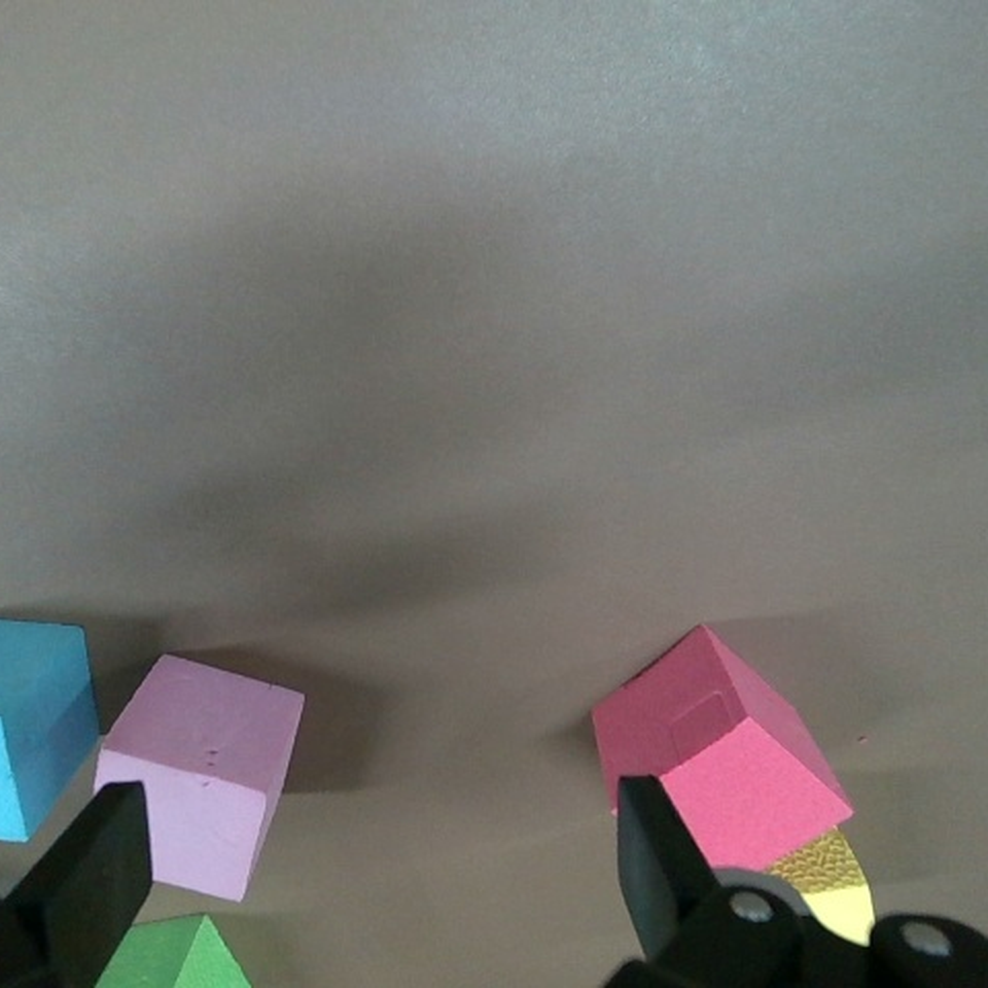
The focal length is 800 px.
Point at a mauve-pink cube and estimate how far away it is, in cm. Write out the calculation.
Location: (206, 735)
Endpoints: (160, 880), (219, 670)
Span in pixels = √((219 - 160)² + (880 - 670)²) = 218 px
Physical span ≈ 8.2 cm
Distance = focal length · physical span / span in pixels = 800 · 8.2 / 218 = 30.1 cm
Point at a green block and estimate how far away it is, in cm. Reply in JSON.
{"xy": [182, 951], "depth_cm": 37.9}
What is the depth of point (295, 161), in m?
0.26
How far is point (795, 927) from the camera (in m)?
0.10
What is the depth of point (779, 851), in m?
0.28
